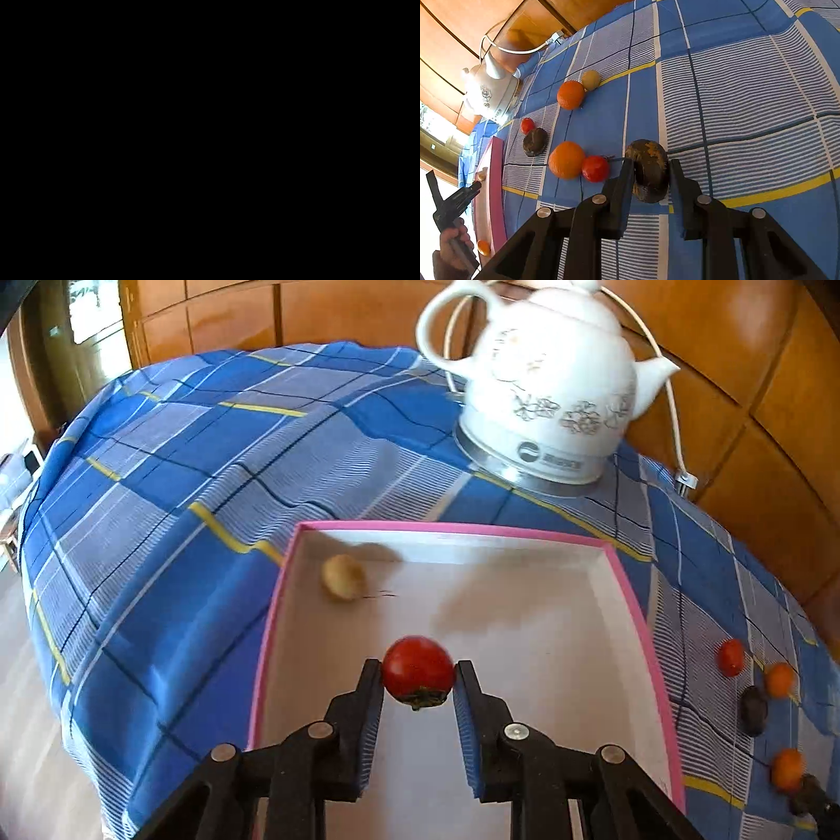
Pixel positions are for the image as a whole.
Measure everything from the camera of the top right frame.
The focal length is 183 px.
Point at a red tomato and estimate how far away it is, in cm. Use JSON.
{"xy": [595, 169], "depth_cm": 15.3}
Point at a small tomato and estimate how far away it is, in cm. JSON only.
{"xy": [527, 125], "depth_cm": 25.7}
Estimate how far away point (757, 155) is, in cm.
11.4
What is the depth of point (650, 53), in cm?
22.0
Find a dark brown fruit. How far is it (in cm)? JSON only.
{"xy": [650, 169], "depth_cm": 12.1}
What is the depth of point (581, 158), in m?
0.169
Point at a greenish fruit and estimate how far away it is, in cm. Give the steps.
Pixel: (591, 79)
Edge pixels: (582, 84), (600, 74)
Apparent size = sqrt((600 - 582)^2 + (84 - 74)^2) = 21 px
True size: about 2.7 cm
Depth = focal length * true size / apparent size = 183 * 2.7 / 21 = 23.5 cm
